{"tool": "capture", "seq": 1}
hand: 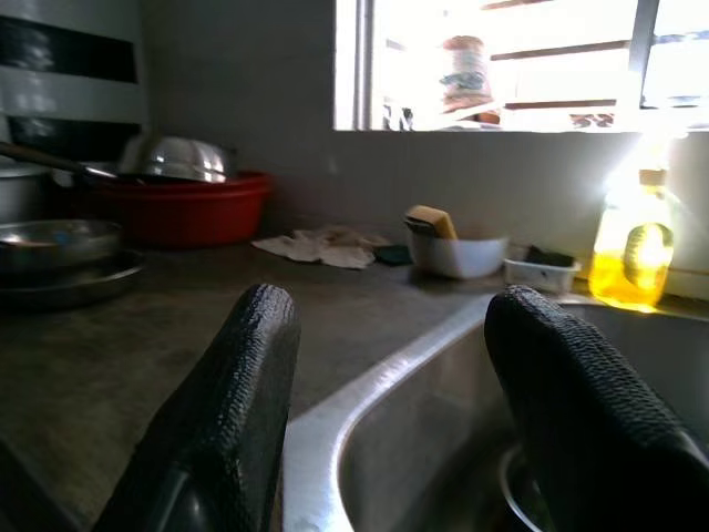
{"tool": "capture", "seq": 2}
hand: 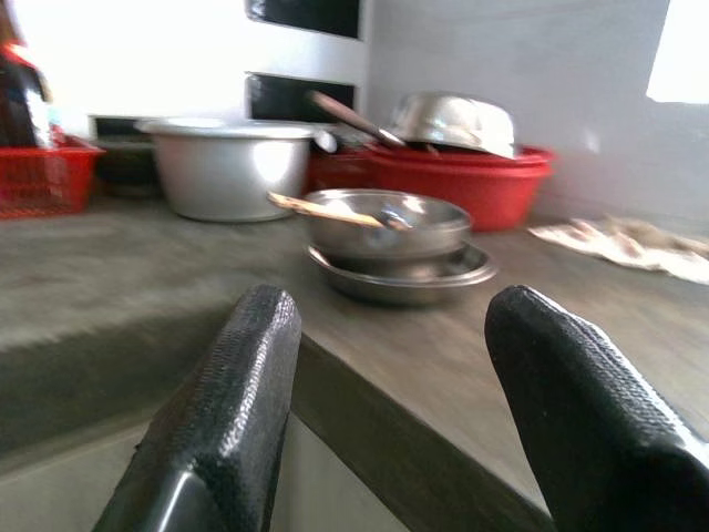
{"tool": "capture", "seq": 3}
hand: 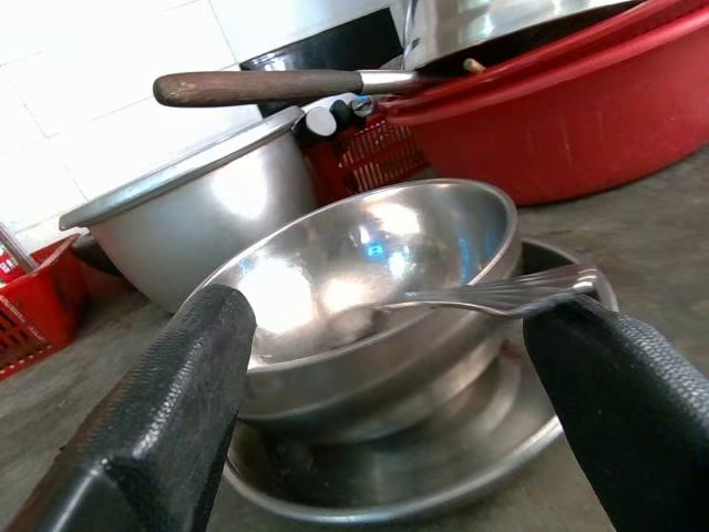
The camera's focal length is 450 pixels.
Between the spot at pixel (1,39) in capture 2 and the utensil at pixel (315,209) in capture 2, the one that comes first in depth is the utensil at pixel (315,209) in capture 2.
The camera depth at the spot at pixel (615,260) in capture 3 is 23 cm.
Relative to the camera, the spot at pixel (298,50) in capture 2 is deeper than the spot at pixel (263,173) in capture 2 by 36 cm.
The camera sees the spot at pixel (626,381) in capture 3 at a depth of 7 cm.
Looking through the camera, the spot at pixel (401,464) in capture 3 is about 16 cm away.
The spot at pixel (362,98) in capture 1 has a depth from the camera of 86 cm.
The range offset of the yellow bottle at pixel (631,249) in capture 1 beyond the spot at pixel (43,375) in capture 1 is 17 cm.
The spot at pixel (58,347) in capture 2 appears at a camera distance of 30 cm.
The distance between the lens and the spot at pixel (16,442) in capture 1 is 26 cm.
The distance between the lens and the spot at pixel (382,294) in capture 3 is 22 cm.
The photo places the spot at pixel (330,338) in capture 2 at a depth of 32 cm.
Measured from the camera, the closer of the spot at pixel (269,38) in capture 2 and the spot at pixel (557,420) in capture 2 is the spot at pixel (557,420) in capture 2.
